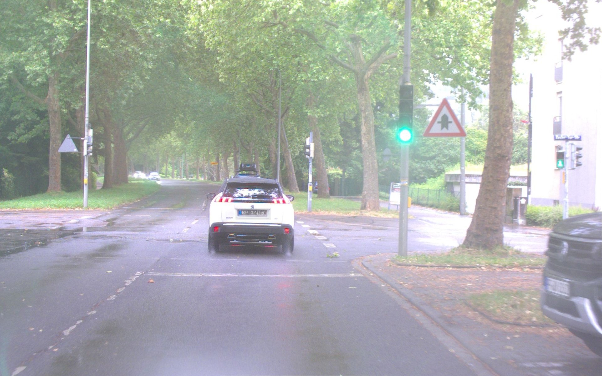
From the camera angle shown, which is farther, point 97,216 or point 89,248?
point 97,216

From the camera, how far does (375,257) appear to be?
22247mm

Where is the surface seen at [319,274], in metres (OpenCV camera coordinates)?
(0.33, 1.44, 17.22)

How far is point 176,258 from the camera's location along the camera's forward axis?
2009 centimetres

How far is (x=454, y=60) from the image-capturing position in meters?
40.1

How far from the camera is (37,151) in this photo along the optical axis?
73706 millimetres

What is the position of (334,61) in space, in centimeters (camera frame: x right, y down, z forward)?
(169, -576, 5082)

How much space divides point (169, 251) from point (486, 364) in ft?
43.7

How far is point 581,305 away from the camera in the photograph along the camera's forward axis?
7784 millimetres

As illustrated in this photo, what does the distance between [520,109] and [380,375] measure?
13839 mm

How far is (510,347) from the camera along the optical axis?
9.69 meters

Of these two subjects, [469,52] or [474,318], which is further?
[469,52]

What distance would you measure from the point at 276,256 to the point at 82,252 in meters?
3.80

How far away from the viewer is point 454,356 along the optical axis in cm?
931

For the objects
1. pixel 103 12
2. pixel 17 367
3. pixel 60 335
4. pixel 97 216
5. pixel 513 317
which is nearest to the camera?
pixel 17 367

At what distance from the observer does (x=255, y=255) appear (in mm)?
21255

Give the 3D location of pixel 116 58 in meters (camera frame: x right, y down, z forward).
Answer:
(-8.19, -5.64, 48.30)

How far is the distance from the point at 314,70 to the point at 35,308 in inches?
1949

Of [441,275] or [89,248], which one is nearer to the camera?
[441,275]

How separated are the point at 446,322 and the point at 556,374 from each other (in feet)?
9.79

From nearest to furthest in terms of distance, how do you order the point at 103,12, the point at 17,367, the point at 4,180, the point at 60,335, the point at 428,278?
the point at 17,367 → the point at 60,335 → the point at 428,278 → the point at 103,12 → the point at 4,180

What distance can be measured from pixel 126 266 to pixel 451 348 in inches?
381

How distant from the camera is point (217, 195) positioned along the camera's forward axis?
23.6 metres
